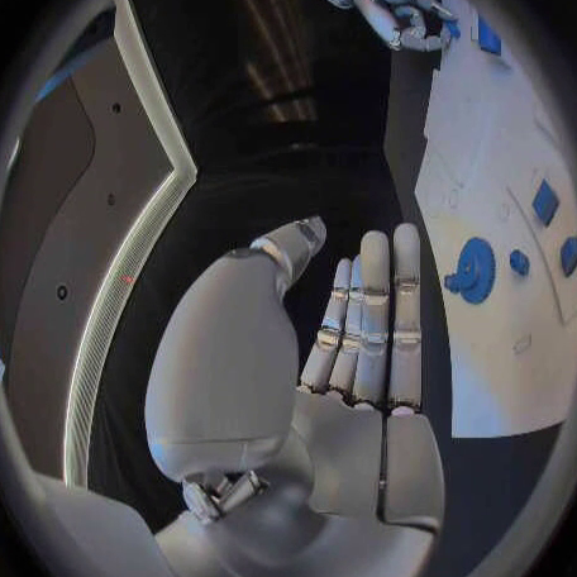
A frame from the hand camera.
Is the gap between the camera and the spot at pixel <142, 272> smaller than 20 in? Yes or no? no
Judging from the image, how far is the spot at pixel <414, 153> from the spot at pixel <175, 248>? Measure in inches. A rough figure will do. Just the number. 45
Camera-wise, the spot at pixel <156, 294> or the spot at pixel <162, 132>, which is closer? spot at pixel <156, 294>
When you look at this photo, can you tell me which of the two, the spot at pixel <421, 142> or the spot at pixel <414, 153>, is positioned farther away from the camera that took it? spot at pixel <414, 153>
Estimate the camera's range to the spot at pixel <175, 248>. Measure in inches. A rough figure will do. Just the number. 35
